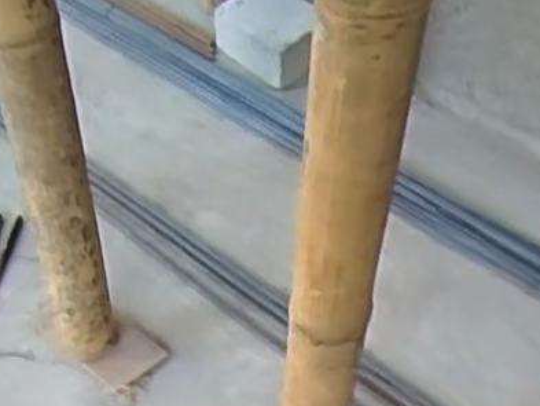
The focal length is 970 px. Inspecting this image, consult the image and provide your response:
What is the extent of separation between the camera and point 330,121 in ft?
2.574

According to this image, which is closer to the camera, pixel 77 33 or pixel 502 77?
pixel 502 77

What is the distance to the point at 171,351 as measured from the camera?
4.990 feet

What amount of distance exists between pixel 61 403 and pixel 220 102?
0.642 metres

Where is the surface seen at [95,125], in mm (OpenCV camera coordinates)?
(-310, -137, 1720)

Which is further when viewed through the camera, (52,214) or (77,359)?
(77,359)

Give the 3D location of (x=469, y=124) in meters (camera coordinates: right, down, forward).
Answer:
(0.337, -0.132, 1.689)

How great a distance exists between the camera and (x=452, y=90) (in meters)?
1.758

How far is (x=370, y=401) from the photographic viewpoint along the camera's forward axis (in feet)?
4.742

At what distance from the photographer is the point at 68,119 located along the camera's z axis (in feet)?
3.784

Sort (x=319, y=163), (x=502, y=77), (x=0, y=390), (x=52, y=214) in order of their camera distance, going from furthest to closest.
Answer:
(x=502, y=77), (x=0, y=390), (x=52, y=214), (x=319, y=163)

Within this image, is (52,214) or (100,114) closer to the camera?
(52,214)

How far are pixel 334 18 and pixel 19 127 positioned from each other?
1.822 feet

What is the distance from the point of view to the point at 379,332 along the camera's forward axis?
1.508 meters

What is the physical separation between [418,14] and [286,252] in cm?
99.5

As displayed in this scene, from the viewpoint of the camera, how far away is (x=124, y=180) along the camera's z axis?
1677 millimetres

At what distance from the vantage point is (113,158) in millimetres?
1682

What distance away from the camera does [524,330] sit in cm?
153.9

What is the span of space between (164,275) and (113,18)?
0.582m

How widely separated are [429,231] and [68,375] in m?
0.620

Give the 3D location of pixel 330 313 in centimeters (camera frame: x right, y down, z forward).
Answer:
(6.0, 11.0, 97.9)

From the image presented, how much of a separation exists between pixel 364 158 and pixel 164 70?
1.109m

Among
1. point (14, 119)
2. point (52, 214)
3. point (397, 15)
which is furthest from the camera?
point (52, 214)
